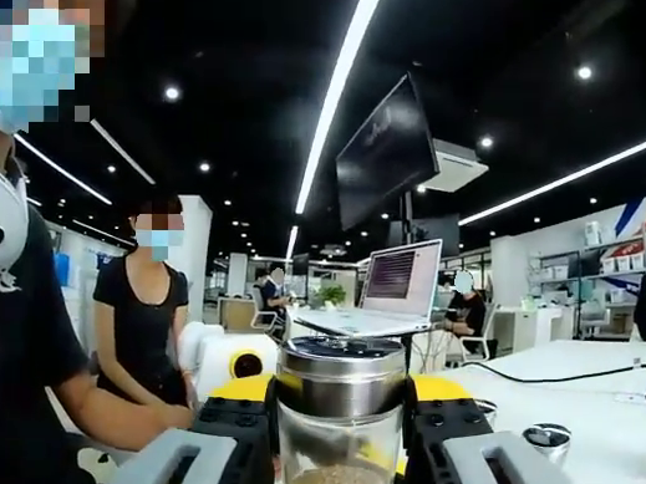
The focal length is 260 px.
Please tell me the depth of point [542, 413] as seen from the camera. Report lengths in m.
Estimated at 0.194 m.

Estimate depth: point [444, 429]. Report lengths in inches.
It's roughly 2.3 in from the lens.

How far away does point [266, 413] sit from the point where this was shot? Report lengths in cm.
Around 7.4 cm.

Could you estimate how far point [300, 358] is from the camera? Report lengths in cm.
Roughly 8.5 cm.

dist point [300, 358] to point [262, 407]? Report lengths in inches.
Somewhere around 0.9 in.

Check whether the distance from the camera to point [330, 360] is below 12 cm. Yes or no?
Yes

